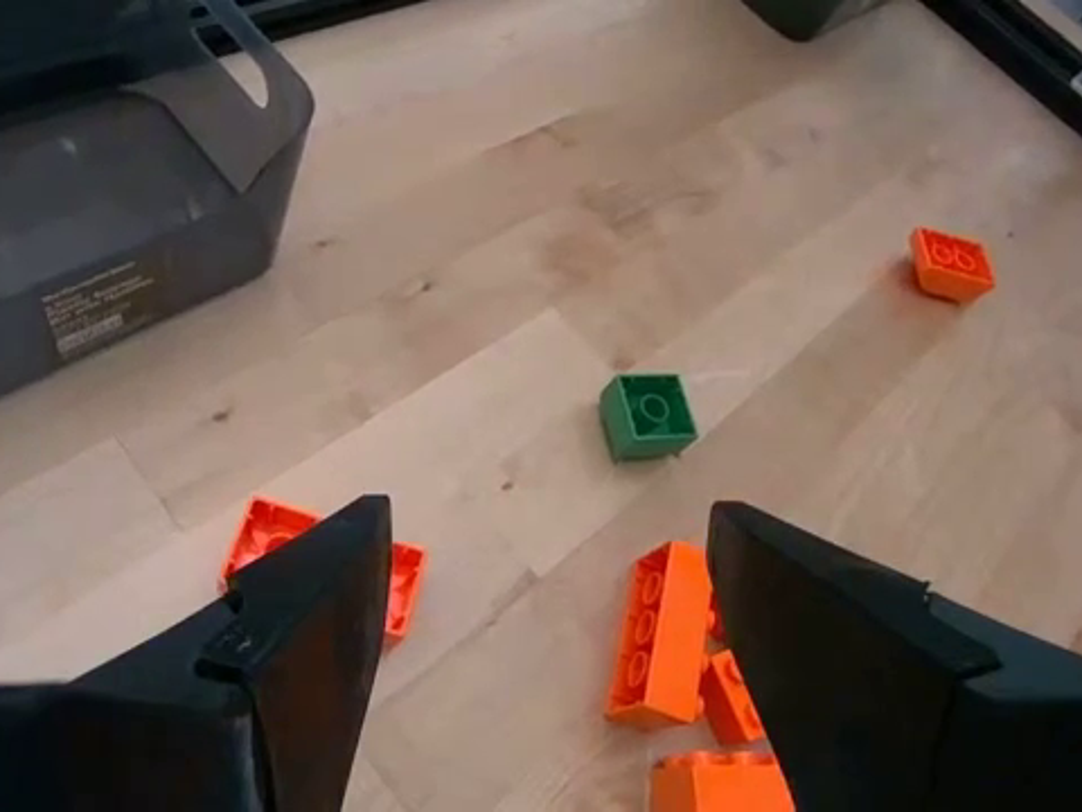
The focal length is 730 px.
When rendering a z-buffer whose values increase with distance from the camera, which has the larger value, the orange brick near (706, 777) or the orange block near (952, 260)?
Answer: the orange block
Making a collage where they overlap and the real depth order is kept, which of the orange block near (952, 260) or the orange brick near (706, 777) goes in front?
Answer: the orange brick
If a flashlight at the orange block near (952, 260) were aimed straight at the orange brick near (706, 777), which way across the photo would its beam point, right or left?
Answer: left
Which should a helper touch first if told to work through the objects from right to left in this photo, the orange brick near (706, 777) or the orange block near (952, 260)?
Answer: the orange block
